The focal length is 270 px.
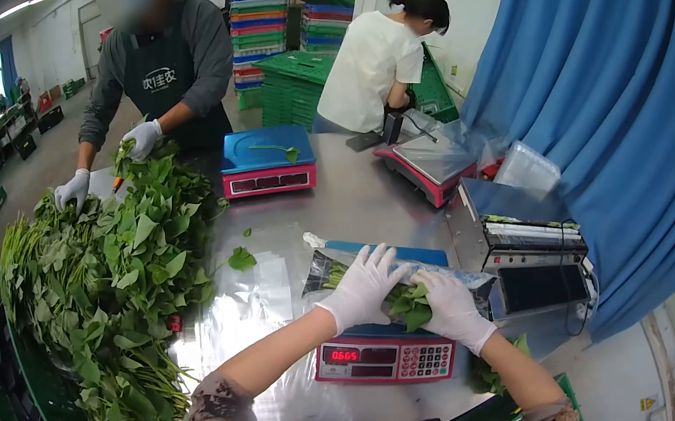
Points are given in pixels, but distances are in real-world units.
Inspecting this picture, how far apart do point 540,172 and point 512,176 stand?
127mm

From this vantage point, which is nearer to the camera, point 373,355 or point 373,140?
point 373,355

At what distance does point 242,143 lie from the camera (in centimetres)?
82.7

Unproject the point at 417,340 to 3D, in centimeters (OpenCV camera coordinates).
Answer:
(16.1, 26.5, 48.6)

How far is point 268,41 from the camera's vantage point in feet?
6.931

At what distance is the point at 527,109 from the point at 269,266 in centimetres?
113.2

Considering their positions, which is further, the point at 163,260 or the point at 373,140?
the point at 373,140

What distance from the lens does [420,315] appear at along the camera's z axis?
1.282 feet

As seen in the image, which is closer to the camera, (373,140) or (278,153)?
(278,153)

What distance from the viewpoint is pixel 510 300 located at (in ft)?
1.742

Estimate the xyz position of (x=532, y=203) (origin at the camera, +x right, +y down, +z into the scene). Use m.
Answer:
(0.761, -0.037, 0.852)

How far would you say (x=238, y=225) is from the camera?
29.27 inches

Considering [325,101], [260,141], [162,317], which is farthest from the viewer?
[325,101]

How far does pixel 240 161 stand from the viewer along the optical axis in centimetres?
77.3

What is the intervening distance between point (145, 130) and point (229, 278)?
0.500m

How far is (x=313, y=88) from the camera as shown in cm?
122.0

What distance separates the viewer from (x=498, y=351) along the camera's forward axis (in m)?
0.302

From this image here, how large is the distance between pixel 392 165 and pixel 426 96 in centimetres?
83.4

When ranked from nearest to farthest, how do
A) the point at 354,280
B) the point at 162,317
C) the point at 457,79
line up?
1. the point at 354,280
2. the point at 162,317
3. the point at 457,79

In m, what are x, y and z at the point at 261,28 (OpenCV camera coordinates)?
(-0.713, -1.677, 1.994)

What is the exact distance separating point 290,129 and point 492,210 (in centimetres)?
87.0

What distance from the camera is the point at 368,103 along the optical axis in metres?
1.040

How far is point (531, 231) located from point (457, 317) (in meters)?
0.456
